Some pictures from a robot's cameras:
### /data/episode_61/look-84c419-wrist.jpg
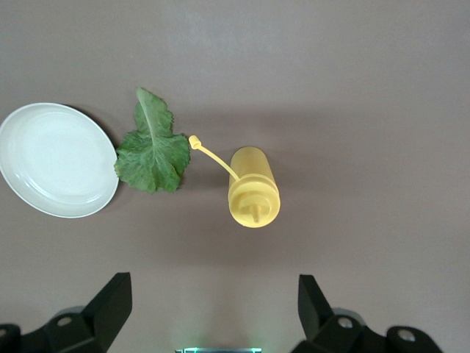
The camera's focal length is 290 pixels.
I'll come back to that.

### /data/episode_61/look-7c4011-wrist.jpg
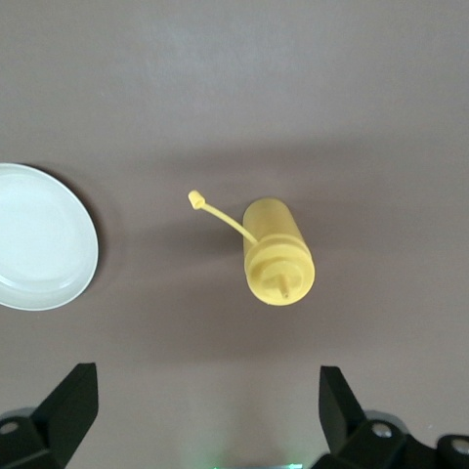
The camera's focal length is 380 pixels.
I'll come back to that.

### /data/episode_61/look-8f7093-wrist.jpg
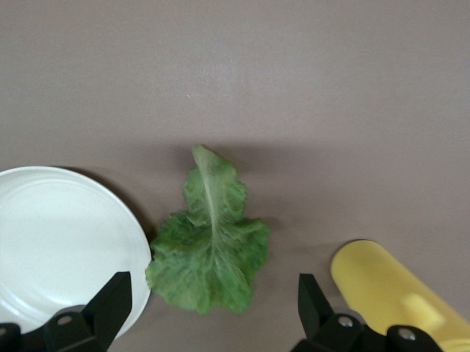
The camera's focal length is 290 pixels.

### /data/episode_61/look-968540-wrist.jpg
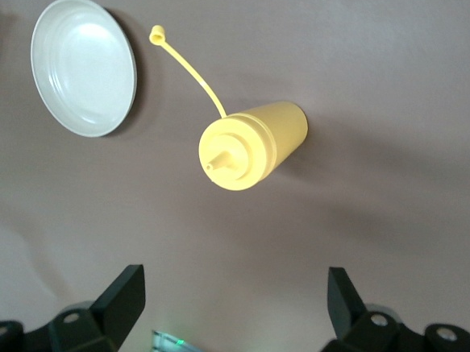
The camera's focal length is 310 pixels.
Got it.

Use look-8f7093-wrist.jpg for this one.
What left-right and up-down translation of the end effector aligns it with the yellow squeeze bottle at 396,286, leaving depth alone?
right: 14 centimetres, down: 3 centimetres
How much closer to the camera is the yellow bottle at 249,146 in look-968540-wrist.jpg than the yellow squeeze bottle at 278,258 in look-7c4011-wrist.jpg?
9 centimetres
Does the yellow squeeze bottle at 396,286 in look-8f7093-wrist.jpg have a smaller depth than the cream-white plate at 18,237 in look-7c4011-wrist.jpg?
yes
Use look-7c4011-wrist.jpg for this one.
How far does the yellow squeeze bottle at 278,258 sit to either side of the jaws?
right: 5 centimetres
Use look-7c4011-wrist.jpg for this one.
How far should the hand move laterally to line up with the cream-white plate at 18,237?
left: 28 centimetres
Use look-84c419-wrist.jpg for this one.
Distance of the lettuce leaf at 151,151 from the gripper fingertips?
34 centimetres
